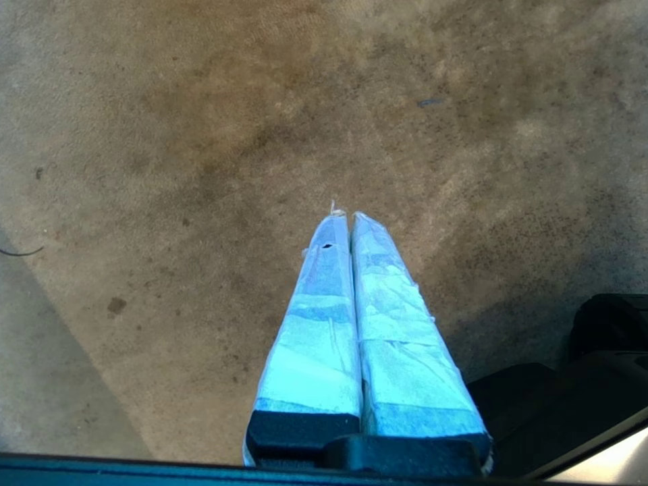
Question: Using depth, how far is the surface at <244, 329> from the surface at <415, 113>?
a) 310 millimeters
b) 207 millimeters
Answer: a)

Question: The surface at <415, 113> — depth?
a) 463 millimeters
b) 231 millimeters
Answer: a)

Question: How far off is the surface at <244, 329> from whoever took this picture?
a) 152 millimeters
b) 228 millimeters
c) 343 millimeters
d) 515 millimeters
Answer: d)

